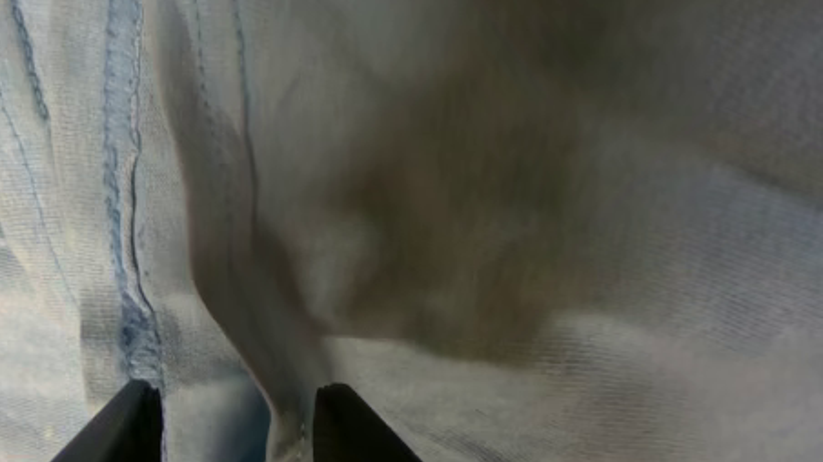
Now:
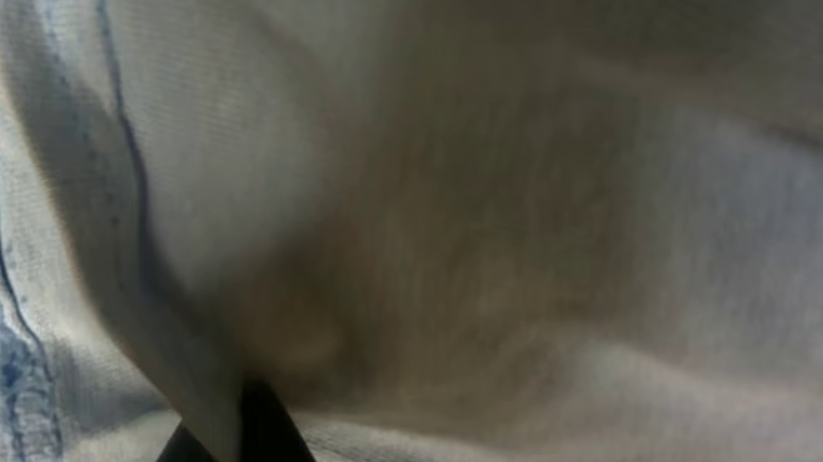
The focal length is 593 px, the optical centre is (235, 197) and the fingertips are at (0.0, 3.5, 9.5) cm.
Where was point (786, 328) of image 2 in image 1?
[756, 321]
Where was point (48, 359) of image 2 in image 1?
[158, 324]
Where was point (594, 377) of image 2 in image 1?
[602, 356]
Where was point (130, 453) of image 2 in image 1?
[216, 402]
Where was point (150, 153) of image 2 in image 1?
[264, 165]
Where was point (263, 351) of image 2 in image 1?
[331, 323]
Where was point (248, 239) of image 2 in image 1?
[328, 232]
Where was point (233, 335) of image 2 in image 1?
[308, 309]
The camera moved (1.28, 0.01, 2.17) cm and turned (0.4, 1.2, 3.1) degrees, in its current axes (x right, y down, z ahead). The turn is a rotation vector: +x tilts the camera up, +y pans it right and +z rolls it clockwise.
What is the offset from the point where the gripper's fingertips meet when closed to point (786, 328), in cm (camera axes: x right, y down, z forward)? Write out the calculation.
In image 1: (756, 321)
Lens distortion: small
With the camera's turn undone = (756, 321) rotated by (-0.4, -1.2, -3.1) degrees = (741, 295)
Parallax in x = 741 - 786 = -45 px
Pixels from centre = 741 - 235 = 506 px
Depth = (focal length * move right - pixels from centre * move ahead) / parallax = (593 * 1.28 - 506 * 2.17) / (-45) = (759.04 - 1098.02) / (-45) = -338.98 / (-45) = 7.5 cm
Right of the camera = (x - centre x) * depth / focal length = (786 - 235) * 7.5 / 593 = 7.0 cm
Down from the camera = (y - centre y) * depth / focal length = (328 - 197) * 7.5 / 593 = 1.7 cm
From the fingertips = (right, down, depth) - fingertips = (7.0, 1.7, 7.5) - (0.0, 3.5, 9.5) = (7.0, -1.8, -2.0) cm
Between the fingers? no
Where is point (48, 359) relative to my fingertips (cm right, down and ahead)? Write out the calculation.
In image 1: (158, 324)
Lens distortion: small
With the camera's turn undone = (158, 324) rotated by (-0.4, -1.2, -3.1) degrees = (152, 333)
Parallax in x = 152 - 48 = 104 px
Pixels from centre = 152 - 235 = -83 px
Depth = (focal length * move right - pixels from centre * move ahead) / parallax = (593 * 1.28 - (-83) * 2.17) / 104 = (759.04 - (-180.11)) / 104 = 939.15 / 104 = 9.0 cm
Right of the camera = (x - centre x) * depth / focal length = (48 - 235) * 9.0 / 593 = -2.8 cm
Down from the camera = (y - centre y) * depth / focal length = (359 - 197) * 9.0 / 593 = 2.5 cm
From the fingertips = (right, down, depth) - fingertips = (-2.8, 2.5, 9.0) - (0.0, 3.5, 9.5) = (-2.8, -1.0, -0.5) cm
Between the fingers? maybe
